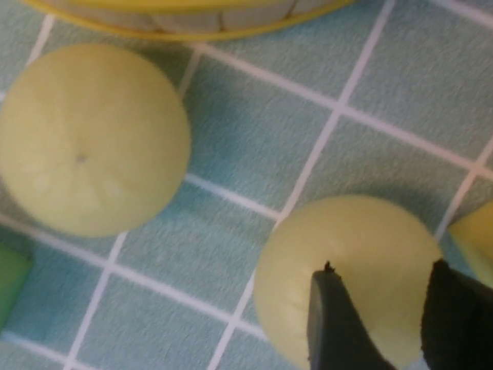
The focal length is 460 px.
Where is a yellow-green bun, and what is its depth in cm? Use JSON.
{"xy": [93, 134], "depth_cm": 11.8}
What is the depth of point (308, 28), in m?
0.145
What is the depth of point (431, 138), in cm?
14.7
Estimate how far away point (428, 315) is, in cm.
10.8
